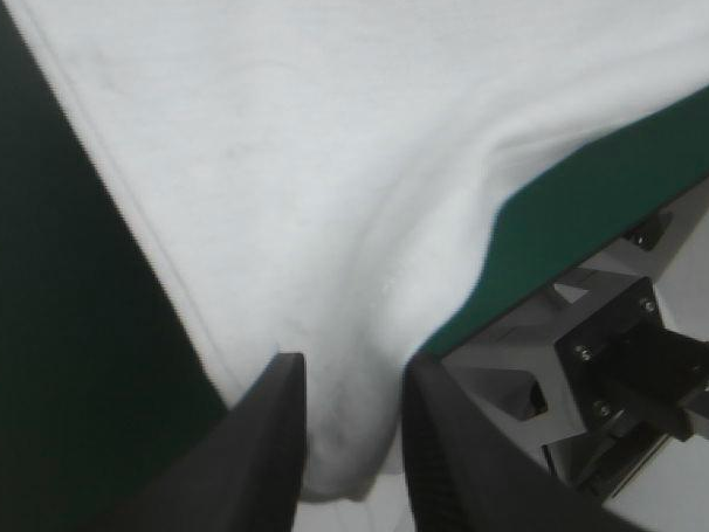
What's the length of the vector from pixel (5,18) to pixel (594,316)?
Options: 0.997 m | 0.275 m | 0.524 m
0.275 m
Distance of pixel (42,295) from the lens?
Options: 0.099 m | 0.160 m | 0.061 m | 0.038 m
0.160 m
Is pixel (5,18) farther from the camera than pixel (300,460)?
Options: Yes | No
Yes
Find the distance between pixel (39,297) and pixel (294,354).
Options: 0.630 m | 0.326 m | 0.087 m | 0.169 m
0.087 m
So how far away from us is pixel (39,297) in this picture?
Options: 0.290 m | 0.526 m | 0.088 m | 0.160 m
0.160 m
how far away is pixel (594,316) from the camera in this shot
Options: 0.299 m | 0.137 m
0.299 m
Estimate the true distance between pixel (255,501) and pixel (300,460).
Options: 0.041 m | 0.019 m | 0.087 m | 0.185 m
0.041 m
